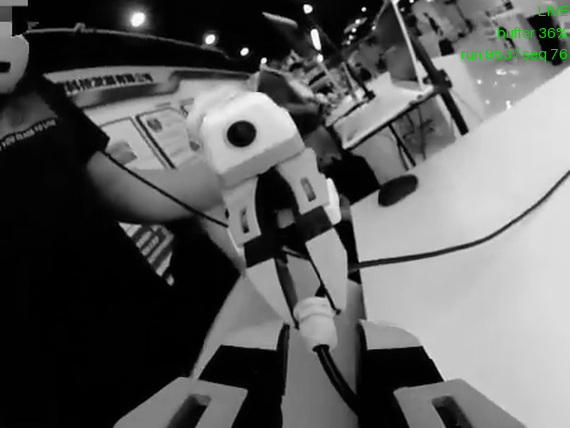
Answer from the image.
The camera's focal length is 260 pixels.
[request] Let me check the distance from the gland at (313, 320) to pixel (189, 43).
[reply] 328.1 cm
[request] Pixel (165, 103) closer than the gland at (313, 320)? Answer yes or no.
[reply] No
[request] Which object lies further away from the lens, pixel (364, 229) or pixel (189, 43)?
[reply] Pixel (189, 43)
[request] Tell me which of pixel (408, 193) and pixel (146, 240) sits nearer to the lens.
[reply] Pixel (408, 193)
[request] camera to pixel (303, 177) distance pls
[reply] 19.3 cm
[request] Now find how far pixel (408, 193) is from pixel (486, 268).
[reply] 27.8 cm
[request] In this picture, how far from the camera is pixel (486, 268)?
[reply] 23.9 cm
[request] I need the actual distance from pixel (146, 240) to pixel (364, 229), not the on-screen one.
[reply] 128.3 cm
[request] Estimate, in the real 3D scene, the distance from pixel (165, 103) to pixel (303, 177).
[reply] 231.0 cm
